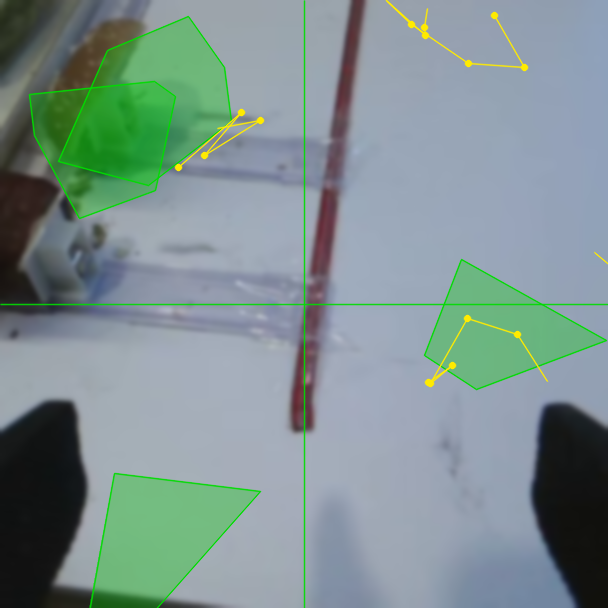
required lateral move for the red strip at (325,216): right
